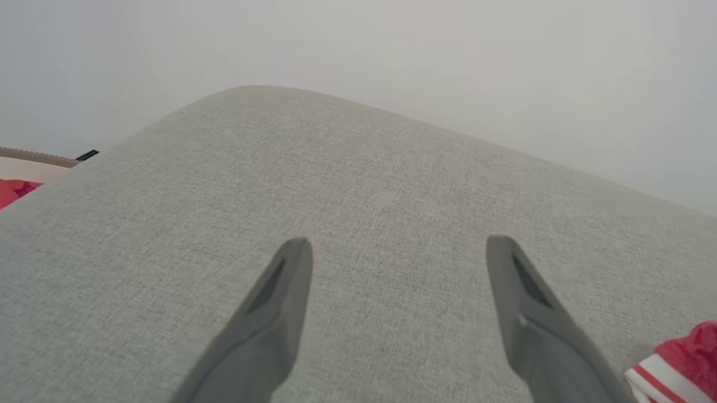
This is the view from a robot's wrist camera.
Q: Depth check: which is nearer the camera, the spot at pixel (x=511, y=58) or the spot at pixel (x=338, y=343)?
a. the spot at pixel (x=338, y=343) b. the spot at pixel (x=511, y=58)
A: a.
Q: Depth to the spot at pixel (x=9, y=308), please.
a. 8in b. 4in
A: a.
Q: I'd like the distance from the camera to the spot at pixel (x=59, y=238).
a. 10in b. 6in c. 27in d. 16in
A: a.
Q: Are the camera and the spot at pixel (x=656, y=265) separated by more than 4.3in?
a. No b. Yes
A: b.
